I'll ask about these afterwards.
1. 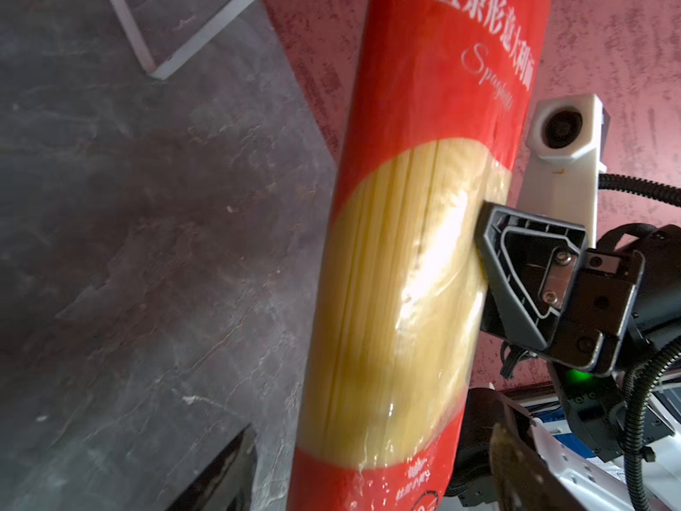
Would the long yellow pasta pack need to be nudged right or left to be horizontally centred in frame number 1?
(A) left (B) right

(A) left

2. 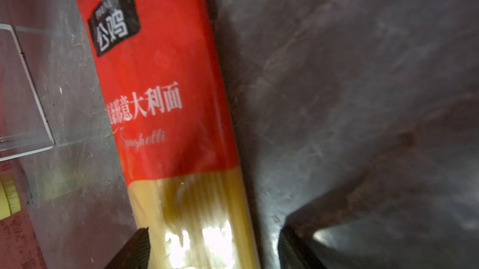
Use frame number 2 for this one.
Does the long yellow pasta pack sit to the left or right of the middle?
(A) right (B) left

(B) left

